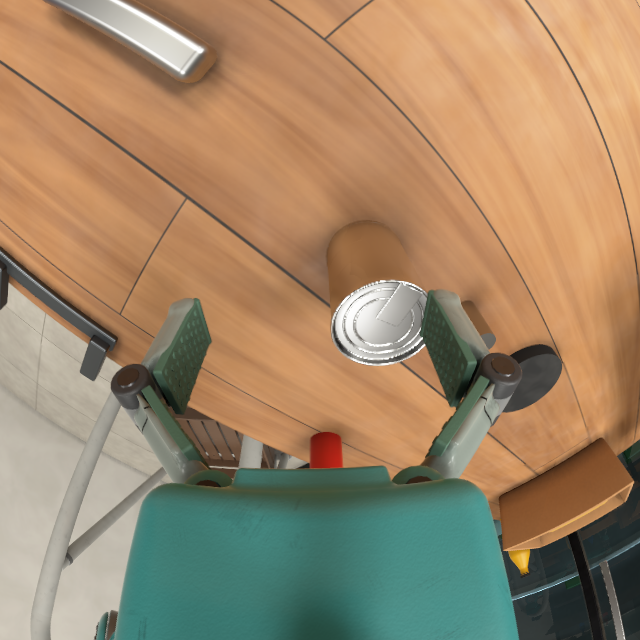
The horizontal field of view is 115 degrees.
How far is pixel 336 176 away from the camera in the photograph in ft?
0.64

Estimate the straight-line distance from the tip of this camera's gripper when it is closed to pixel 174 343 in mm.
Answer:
59

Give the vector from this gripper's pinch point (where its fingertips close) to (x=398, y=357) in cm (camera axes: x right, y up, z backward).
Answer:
(4.8, -2.4, -4.5)

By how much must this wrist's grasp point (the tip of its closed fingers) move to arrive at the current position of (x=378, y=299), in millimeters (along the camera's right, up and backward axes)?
(32, 8, -21)

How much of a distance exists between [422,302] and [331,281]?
0.06m

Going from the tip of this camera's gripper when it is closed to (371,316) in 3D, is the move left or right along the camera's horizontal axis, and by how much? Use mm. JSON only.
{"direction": "right", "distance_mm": 29}

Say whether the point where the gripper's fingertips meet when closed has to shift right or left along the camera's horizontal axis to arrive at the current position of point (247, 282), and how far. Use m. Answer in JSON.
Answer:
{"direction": "left", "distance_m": 0.054}

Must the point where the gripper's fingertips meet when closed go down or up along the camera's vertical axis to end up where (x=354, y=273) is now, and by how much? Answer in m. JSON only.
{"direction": "up", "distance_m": 0.022}

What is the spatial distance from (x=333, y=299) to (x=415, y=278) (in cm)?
4.5

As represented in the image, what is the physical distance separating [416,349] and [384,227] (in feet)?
0.29

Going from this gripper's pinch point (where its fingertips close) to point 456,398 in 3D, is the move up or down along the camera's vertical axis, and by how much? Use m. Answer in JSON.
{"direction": "down", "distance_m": 0.030}

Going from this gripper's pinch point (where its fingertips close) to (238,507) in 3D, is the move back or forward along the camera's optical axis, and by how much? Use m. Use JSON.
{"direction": "back", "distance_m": 0.088}

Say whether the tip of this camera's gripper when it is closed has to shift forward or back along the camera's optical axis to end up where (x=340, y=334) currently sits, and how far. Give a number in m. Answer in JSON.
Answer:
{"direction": "forward", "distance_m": 0.035}

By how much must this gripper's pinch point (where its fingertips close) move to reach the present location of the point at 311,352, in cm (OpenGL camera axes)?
(-0.5, -3.2, -15.4)

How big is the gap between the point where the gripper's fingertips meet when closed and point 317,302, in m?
0.12

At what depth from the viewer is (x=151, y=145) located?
174mm

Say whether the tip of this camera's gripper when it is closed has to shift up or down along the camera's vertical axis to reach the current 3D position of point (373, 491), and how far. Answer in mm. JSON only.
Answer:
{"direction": "down", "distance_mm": 34}

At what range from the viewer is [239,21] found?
0.421 ft

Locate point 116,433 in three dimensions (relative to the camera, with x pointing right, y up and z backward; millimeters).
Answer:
(-1448, -807, -1844)

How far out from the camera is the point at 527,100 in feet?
0.50
